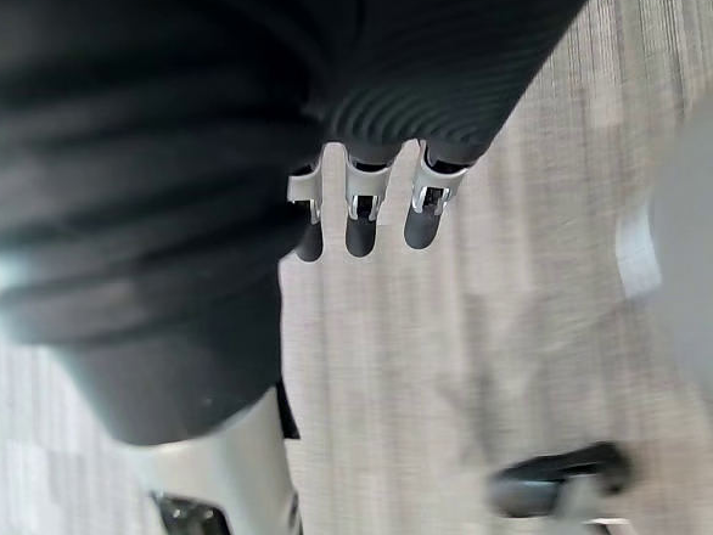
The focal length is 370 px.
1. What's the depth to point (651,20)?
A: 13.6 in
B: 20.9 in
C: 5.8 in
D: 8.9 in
B
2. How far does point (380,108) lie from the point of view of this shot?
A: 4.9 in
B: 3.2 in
B
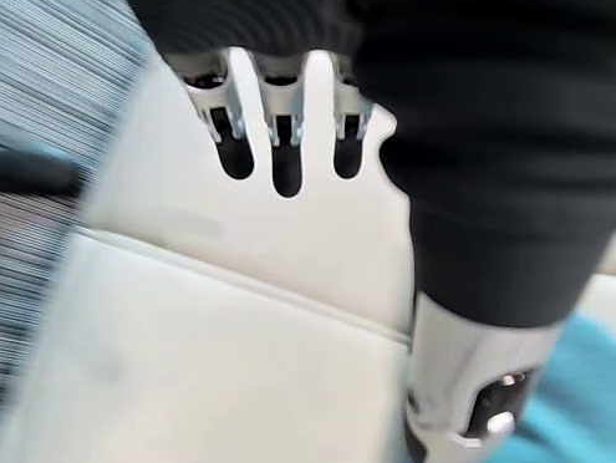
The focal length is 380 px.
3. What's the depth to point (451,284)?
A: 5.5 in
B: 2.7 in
B
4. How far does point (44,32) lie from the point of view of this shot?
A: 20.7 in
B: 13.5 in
A
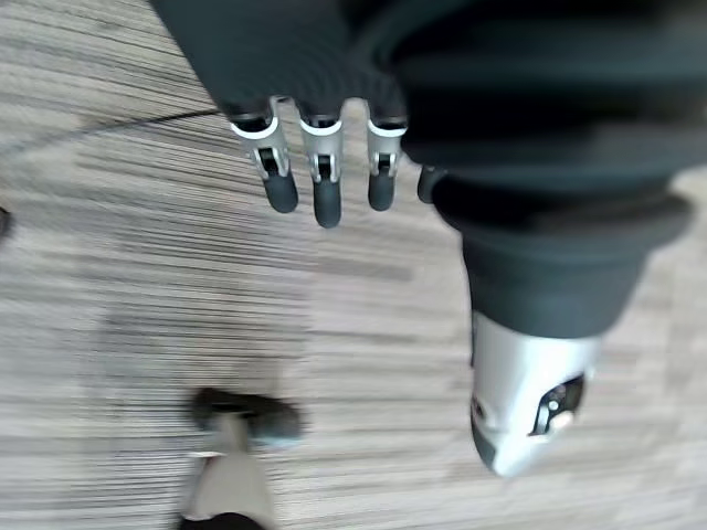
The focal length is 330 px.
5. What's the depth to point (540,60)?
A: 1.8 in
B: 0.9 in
A
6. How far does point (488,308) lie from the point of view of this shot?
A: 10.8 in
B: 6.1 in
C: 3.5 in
C
